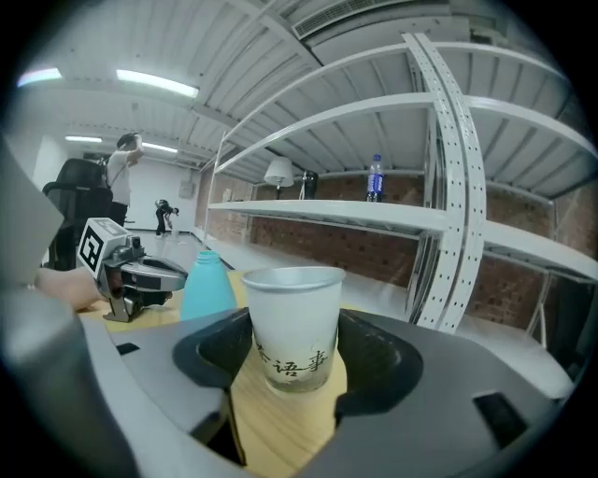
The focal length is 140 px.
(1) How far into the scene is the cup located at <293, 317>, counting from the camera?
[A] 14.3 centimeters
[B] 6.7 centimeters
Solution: B
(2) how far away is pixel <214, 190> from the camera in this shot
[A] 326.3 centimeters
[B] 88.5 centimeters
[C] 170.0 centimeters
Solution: A
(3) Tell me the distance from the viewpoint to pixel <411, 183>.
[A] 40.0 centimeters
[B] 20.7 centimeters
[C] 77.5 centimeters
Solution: C
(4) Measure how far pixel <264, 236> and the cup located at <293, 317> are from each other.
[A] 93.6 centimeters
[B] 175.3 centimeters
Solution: B
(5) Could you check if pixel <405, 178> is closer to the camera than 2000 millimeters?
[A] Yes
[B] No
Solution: A
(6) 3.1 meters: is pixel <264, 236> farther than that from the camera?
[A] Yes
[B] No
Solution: B
